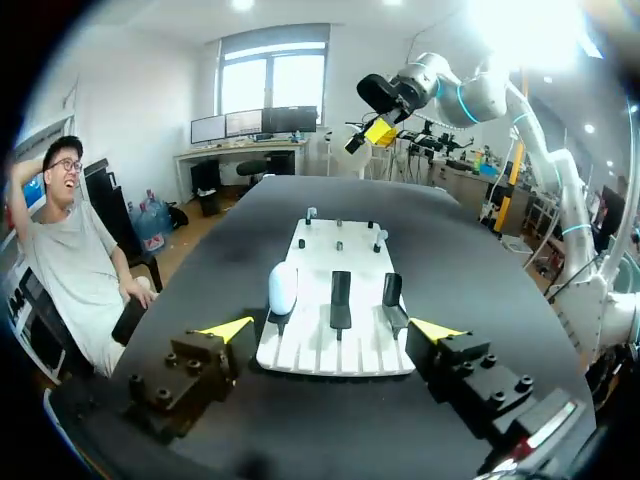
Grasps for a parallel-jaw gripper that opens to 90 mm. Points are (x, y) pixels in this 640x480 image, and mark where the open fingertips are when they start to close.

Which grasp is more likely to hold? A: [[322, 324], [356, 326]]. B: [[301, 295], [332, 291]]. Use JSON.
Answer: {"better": "A", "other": "finger_hits_object"}

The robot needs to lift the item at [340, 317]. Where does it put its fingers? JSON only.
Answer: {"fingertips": [[320, 310], [358, 312]]}

